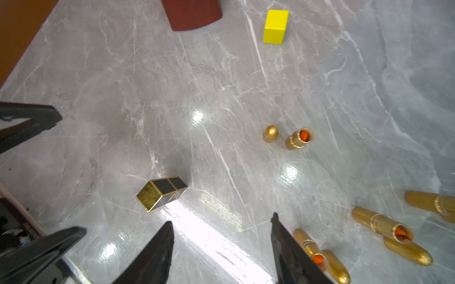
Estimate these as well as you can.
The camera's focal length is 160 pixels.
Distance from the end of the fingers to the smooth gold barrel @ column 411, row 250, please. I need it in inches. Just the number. 8.5
